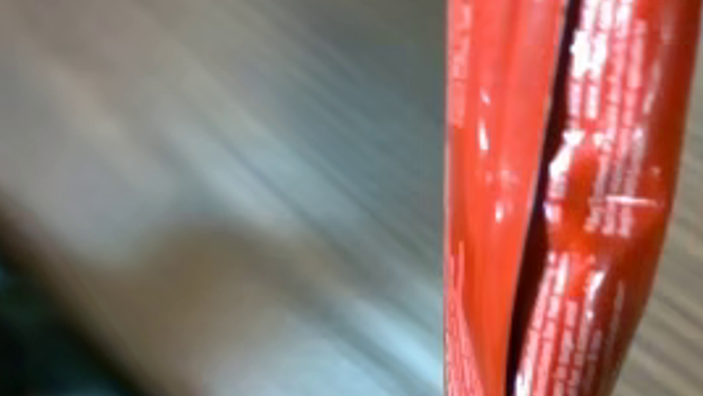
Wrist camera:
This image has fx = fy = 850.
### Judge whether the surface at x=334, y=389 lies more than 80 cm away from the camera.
no

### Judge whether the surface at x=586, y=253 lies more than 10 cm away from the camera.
no

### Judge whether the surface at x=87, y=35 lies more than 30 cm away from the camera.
yes

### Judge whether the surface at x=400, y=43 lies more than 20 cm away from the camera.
yes

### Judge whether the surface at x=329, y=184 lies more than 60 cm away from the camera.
no

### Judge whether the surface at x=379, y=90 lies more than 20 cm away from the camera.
yes

